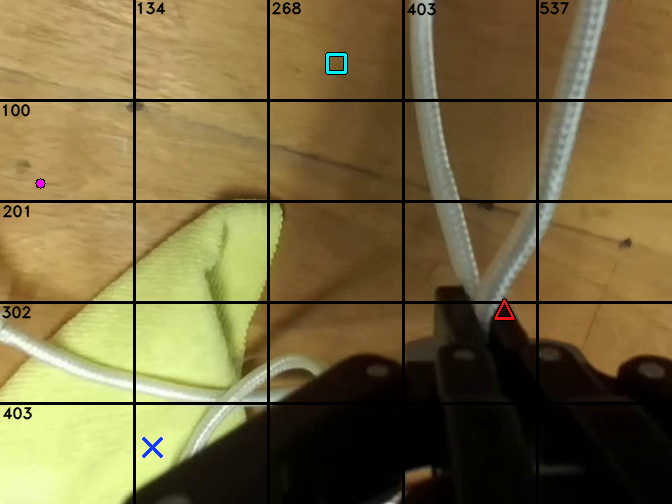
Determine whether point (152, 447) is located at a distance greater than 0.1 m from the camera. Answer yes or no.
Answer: yes
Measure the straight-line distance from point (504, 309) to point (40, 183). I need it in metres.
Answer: 0.180 m
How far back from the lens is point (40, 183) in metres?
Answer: 0.237 m
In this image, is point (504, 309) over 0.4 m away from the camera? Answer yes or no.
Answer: no
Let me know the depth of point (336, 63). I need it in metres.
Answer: 0.237 m
